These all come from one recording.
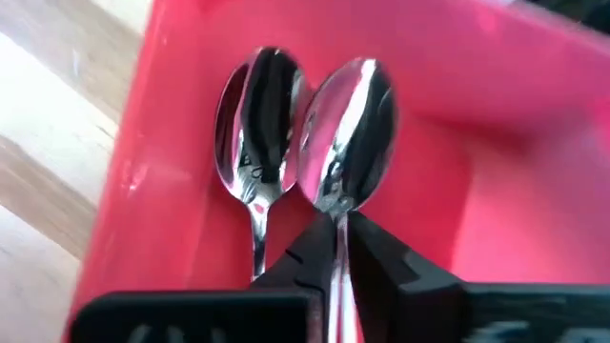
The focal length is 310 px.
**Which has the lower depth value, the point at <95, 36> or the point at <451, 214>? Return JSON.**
{"estimate": "point at <95, 36>"}

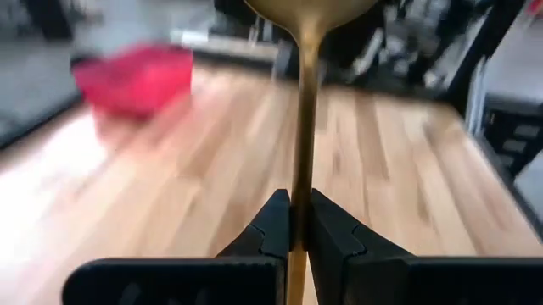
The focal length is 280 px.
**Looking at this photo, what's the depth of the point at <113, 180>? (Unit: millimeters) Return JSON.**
{"estimate_mm": 362}

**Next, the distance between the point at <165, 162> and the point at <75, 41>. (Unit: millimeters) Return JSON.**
{"estimate_mm": 3463}

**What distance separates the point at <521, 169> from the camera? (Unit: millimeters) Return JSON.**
{"estimate_mm": 666}

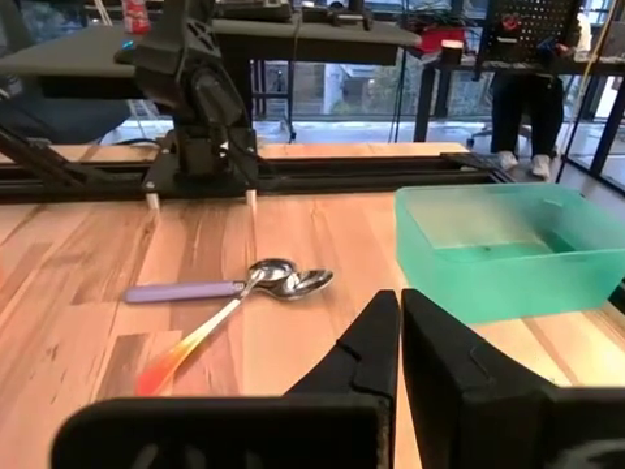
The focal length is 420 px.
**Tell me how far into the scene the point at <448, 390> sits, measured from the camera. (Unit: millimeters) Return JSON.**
{"estimate_mm": 62}

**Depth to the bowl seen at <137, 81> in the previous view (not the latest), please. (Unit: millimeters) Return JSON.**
{"estimate_mm": 464}

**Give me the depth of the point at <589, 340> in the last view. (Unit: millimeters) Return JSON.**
{"estimate_mm": 310}

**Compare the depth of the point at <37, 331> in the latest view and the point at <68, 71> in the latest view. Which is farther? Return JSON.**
{"estimate": "point at <68, 71> in the latest view"}

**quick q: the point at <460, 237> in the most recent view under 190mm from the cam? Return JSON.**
{"estimate": false}

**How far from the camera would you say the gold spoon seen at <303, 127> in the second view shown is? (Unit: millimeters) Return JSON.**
{"estimate_mm": 93}

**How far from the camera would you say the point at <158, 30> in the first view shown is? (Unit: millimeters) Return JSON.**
{"estimate_mm": 116}

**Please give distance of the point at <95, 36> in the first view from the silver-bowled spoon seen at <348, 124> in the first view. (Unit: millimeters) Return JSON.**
{"estimate_mm": 99}

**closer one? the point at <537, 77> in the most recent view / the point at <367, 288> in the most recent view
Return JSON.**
{"estimate": "point at <367, 288> in the most recent view"}

